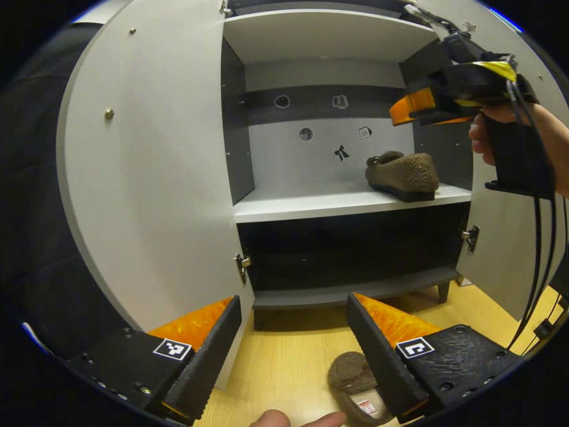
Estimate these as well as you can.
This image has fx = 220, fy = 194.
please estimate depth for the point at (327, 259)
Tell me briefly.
Maybe 19.3 in.
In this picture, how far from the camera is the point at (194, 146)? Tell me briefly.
That's 8.7 in.
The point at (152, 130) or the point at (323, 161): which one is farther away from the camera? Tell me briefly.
The more distant is the point at (323, 161).
